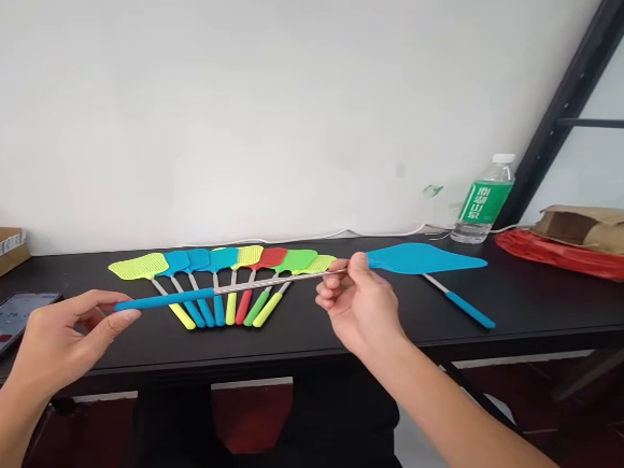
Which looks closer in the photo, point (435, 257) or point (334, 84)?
point (435, 257)

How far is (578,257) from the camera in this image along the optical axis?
0.672 m

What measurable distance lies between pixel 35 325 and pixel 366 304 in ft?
0.957

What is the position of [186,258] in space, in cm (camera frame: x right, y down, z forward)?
(-24.3, 6.4, 62.3)

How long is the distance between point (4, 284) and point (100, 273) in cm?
15.9

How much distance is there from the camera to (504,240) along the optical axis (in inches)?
31.32

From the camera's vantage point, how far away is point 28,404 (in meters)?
0.209

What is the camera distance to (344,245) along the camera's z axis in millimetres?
792

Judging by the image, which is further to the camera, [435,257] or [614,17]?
[614,17]

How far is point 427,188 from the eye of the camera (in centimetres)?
82.1

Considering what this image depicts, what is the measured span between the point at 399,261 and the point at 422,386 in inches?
6.25

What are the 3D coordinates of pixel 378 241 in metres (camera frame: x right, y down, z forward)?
(0.139, 0.028, 0.814)

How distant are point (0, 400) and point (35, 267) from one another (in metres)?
0.450

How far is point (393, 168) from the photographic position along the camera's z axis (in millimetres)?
781

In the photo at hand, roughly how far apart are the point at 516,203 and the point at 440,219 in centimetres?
15.2

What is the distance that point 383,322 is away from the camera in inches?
12.78

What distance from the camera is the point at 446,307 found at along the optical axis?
0.548 metres

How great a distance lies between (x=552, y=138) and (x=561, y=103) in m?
0.078

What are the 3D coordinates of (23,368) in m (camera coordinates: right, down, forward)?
(-0.229, 0.143, 0.220)

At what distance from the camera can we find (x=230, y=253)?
25.70 inches
